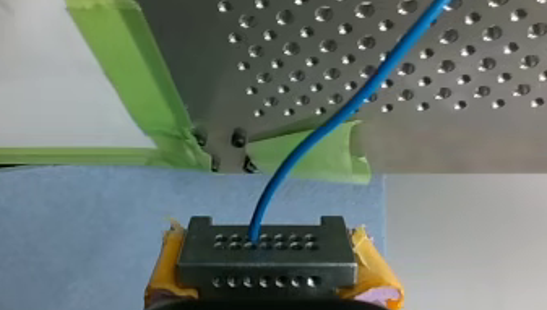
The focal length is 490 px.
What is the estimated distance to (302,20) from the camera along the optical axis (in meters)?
0.261

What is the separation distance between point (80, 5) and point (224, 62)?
3.38 inches

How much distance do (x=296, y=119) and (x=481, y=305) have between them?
1.440 feet

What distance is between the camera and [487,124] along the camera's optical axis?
0.303 metres

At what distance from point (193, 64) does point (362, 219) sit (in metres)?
0.229

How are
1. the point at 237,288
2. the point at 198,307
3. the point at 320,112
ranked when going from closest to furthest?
the point at 198,307 → the point at 237,288 → the point at 320,112

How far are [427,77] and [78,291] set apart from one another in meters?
0.446

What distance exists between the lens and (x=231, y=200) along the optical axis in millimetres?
436

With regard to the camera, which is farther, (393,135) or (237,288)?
(393,135)

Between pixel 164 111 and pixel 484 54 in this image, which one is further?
pixel 164 111

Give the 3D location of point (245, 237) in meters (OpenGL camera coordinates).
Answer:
(-0.007, -0.021, -0.123)

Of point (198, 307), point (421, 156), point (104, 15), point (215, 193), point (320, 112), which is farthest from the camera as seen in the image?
point (215, 193)

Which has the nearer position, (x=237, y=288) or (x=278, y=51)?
(x=237, y=288)

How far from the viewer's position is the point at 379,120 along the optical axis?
0.315 meters

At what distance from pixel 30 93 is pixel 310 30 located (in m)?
0.212

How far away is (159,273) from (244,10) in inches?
7.01

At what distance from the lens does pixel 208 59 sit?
29.3 centimetres

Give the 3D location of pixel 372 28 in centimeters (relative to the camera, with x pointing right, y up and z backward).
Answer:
(5.1, 6.5, -25.9)

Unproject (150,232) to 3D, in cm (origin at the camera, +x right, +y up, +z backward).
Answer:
(-12.2, -7.7, -47.8)

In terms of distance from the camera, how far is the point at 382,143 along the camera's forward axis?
334 mm

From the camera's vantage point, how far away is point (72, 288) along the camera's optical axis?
0.537m

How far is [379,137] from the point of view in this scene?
32.8cm

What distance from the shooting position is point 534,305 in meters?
0.597
